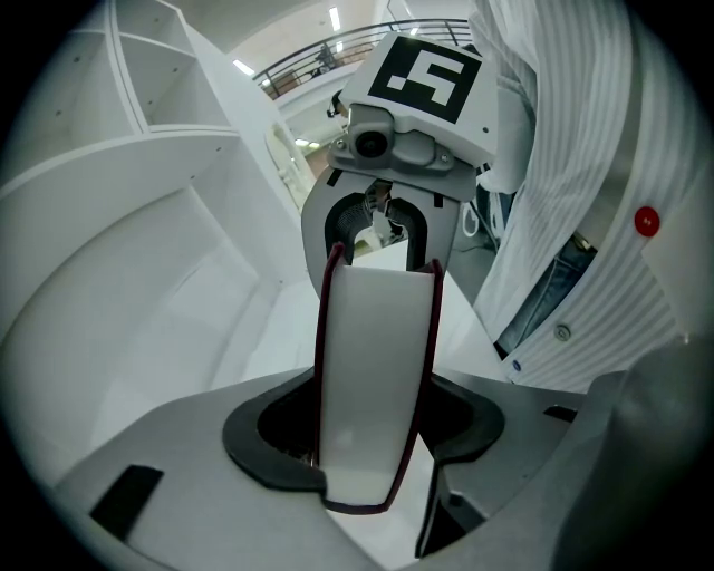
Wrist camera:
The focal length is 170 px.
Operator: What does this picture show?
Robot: A gripper holds a thick, dark red-covered book beside white shelving, with a person in a striped shirt close by on the right.
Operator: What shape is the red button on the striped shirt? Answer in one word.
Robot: Round
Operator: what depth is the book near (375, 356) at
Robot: 6.2 cm
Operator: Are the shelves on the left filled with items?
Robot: No, the shelves on the left look empty.
